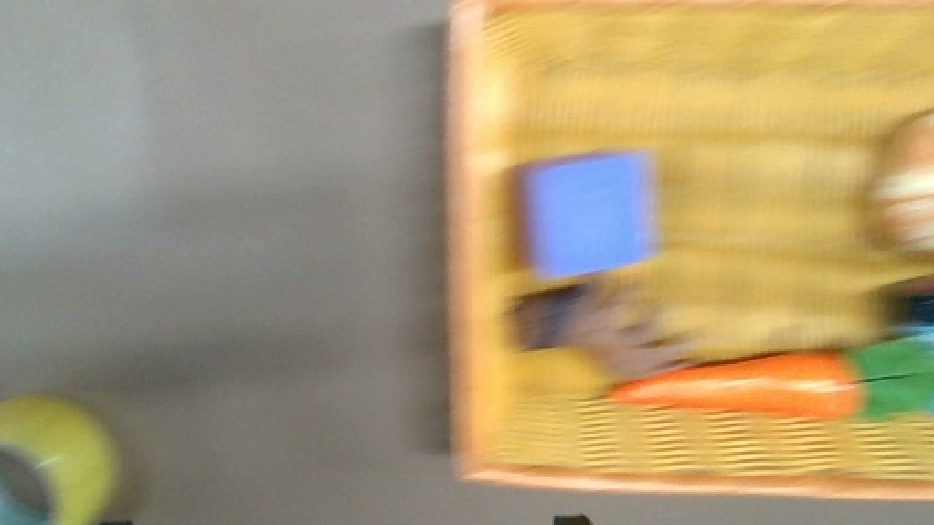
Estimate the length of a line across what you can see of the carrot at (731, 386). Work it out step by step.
Real span ≈ 14.3 cm
Edge pixels: (618, 386), (859, 386)
Span in the image = 859 - 618 = 241 px
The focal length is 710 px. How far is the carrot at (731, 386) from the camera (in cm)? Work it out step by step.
Depth = focal length · real span / span in the image = 710 · 14.3 / 241 = 42.1 cm
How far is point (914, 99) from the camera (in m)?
0.428
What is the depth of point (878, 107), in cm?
43.0
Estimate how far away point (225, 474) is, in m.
0.490
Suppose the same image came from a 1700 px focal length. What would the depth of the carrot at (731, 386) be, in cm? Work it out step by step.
Depth = focal length · real span / span in the image = 1700 · 14.3 / 241 = 100.9 cm
